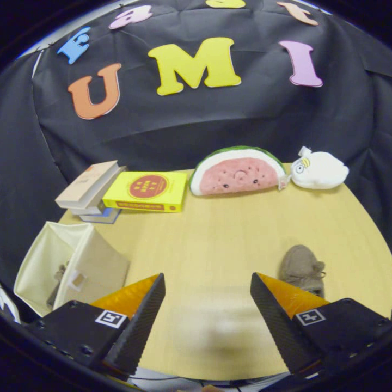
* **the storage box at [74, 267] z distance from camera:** 22.4 centimetres
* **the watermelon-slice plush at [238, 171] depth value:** 50.2 centimetres
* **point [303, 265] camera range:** 24.9 centimetres
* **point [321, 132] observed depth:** 65.0 centimetres
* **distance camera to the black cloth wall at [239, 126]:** 70.7 centimetres
